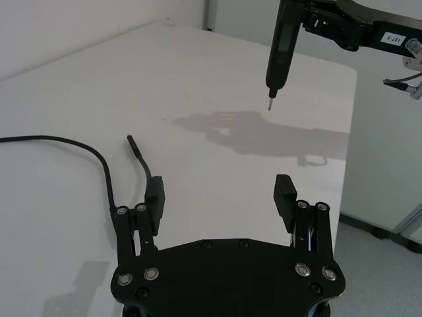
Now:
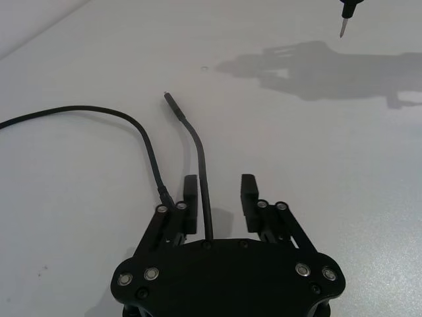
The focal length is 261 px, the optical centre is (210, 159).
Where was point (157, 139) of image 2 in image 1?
[116, 170]
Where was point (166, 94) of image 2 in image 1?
[128, 136]
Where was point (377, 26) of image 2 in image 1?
[298, 107]
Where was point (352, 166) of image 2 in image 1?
[266, 204]
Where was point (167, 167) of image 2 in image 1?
[120, 193]
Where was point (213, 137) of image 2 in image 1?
[163, 173]
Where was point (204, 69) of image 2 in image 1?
[163, 121]
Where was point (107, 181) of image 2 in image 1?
[65, 199]
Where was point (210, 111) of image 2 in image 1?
[163, 153]
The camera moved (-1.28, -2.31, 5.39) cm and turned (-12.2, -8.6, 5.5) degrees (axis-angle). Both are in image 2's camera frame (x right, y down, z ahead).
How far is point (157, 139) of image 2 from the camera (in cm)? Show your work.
Match in image 1: (116, 170)
Lens distortion: small
With the camera's turn undone = (116, 170) rotated by (12.2, 8.6, -5.5) degrees = (156, 122)
Parallax in y = 122 - 139 = -17 px
Pixels from centre = 122 - 159 = -37 px
Depth = (focal length * move down - pixels from centre * move ahead) / parallax = (261 * (-2.31) - (-37) * 5.39) / (-17) = (-602.91 - (-199.43)) / (-17) = -403.48 / (-17) = 23.7 cm
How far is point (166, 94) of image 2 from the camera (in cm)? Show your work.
Match in image 1: (128, 136)
Lens distortion: small
With the camera's turn undone = (128, 136) rotated by (12.2, 8.6, -5.5) degrees = (163, 86)
Parallax in y = 86 - 94 = -8 px, too small to triangulate
Depth by eye ~ 25.6 cm
